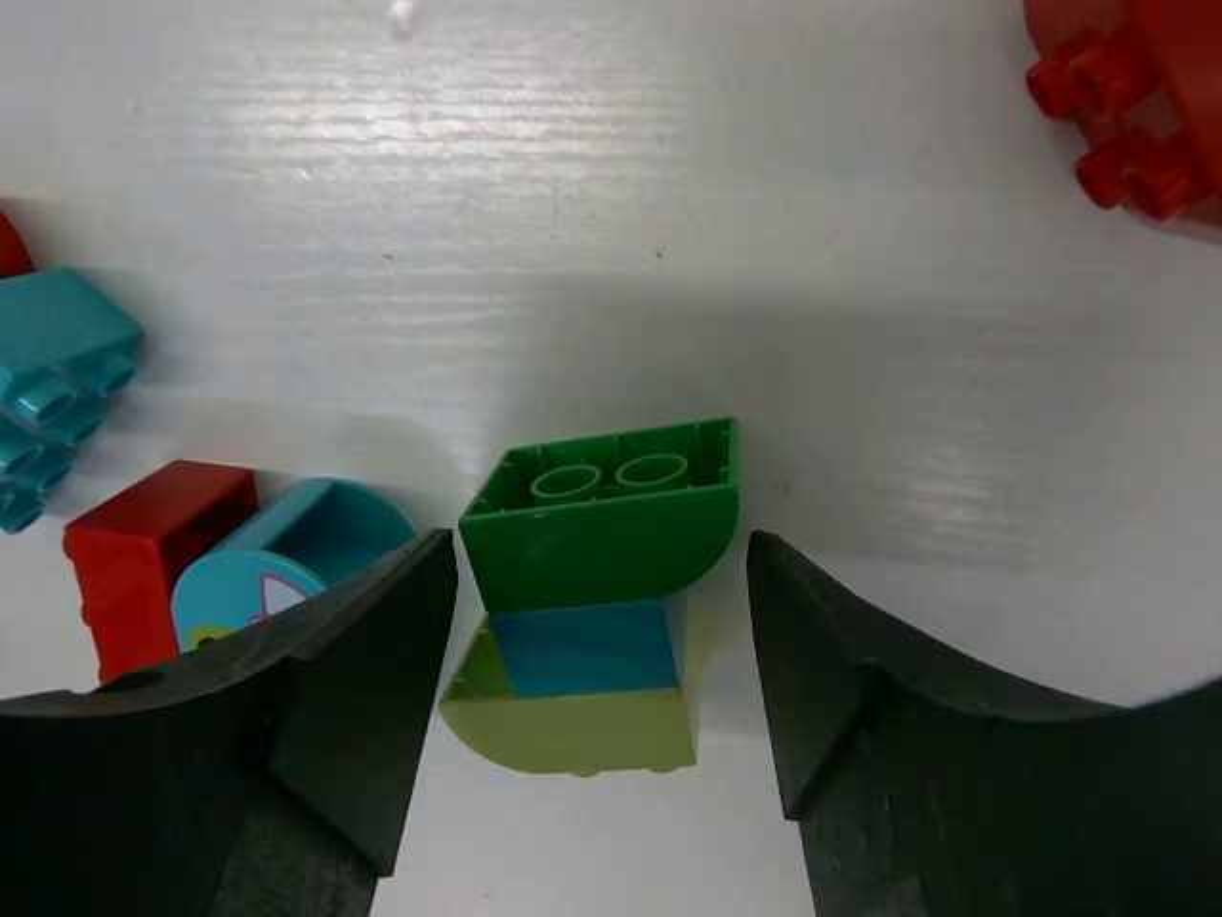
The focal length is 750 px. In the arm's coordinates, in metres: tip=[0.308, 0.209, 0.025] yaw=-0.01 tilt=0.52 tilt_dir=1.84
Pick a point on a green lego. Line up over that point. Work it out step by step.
Green lego: pixel (621, 516)
Spot straight below the gripper: (598, 549)
Gap right in the picture ≈ 0.009 m
Gap up in the picture ≈ 0.019 m
Picture right, in the arm's axes = (cos(yaw), sin(yaw)) = (cos(-0.01), sin(-0.01)) = (1.000, -0.010)
Picture up, in the arm's axes = (-sin(yaw), cos(yaw)) = (0.010, 1.000)
Move = gap right × picture right + gap up × picture up = 0.009 × (1.000, -0.010) + 0.019 × (0.010, 1.000) = (0.009, 0.019) m
Target = tip + move = (0.308, 0.209) + (0.009, 0.019) = (0.317, 0.228) m
Distance to move = √(0.009² + 0.019²) = 0.021 m
Already lined up (within 0.02 m)? 0.021 ≥ 0.02, so no
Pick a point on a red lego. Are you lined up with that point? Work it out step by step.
Red lego: pixel (128, 549)
Spot straight below the gripper: (598, 549)
Gap right in the picture ≈ -0.085 m
Gap up in the picture ≈ 0.004 m
Picture right, in the arm's axes = (cos(yaw), sin(yaw)) = (cos(-0.01), sin(-0.01)) = (1.000, -0.010)
Picture up, in the arm's axes = (-sin(yaw), cos(yaw)) = (0.010, 1.000)
Move = gap right × picture right + gap up × picture up = -0.085 × (1.000, -0.010) + 0.004 × (0.010, 1.000) = (-0.085, 0.005) m
Target = tip + move = (0.308, 0.209) + (-0.085, 0.005) = (0.223, 0.214) m
Distance to move = √((-0.085)² + 0.005²) = 0.085 m
Lined up (within 0.02 m)? 0.085 ≥ 0.02, so no
